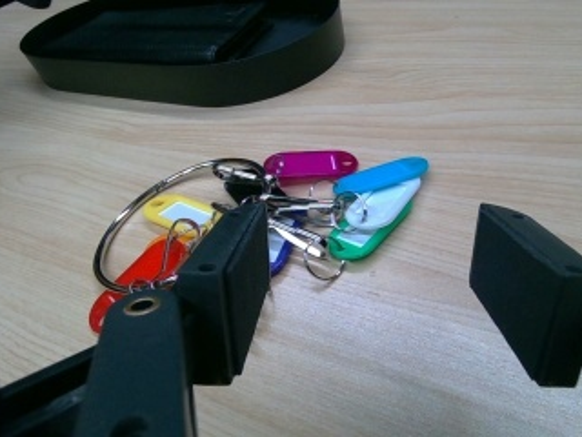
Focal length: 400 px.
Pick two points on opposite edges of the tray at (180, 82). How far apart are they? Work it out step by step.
Real size ≈ 25.6 cm
Edge pixels: (22, 53), (341, 53)
Size in pixels = 341 - 22 = 319 px
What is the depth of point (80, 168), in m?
0.242
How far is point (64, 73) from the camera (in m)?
0.306
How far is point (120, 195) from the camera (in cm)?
21.7
